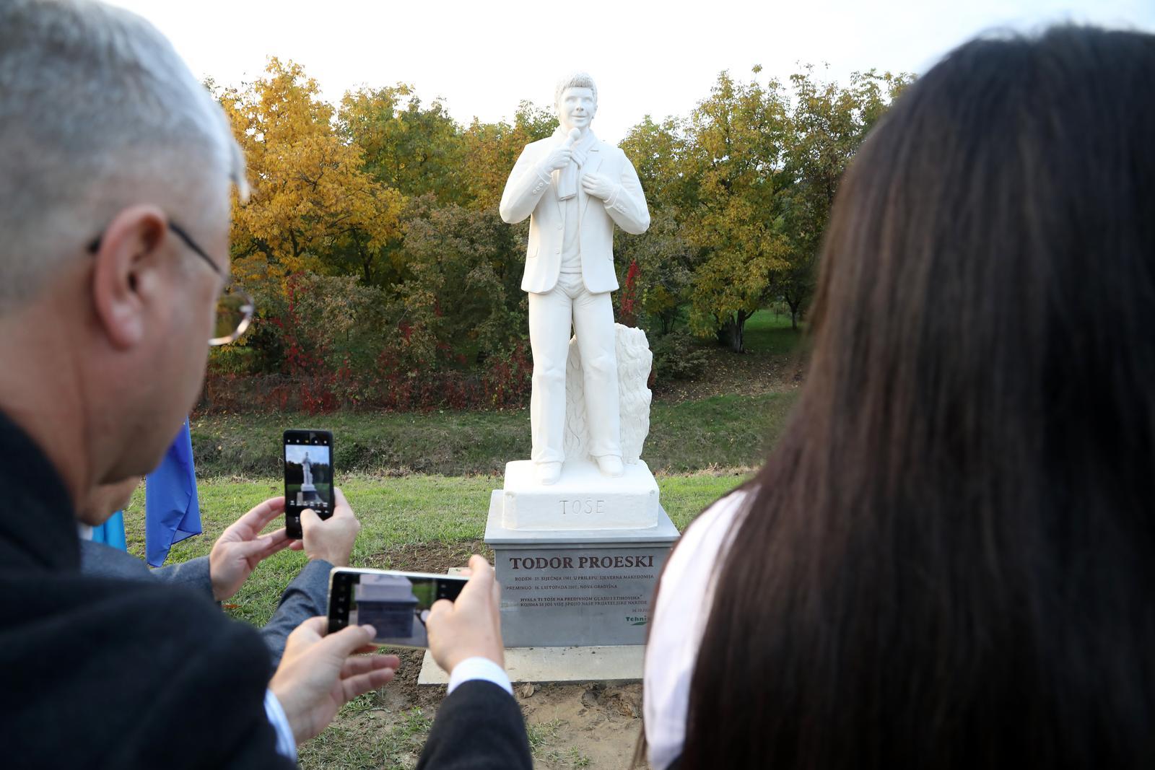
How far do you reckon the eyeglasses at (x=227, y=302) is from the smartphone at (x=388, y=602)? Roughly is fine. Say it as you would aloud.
Three hundred forty-two millimetres.
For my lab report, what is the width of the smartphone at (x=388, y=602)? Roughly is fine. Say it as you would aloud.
Seventy-three millimetres.
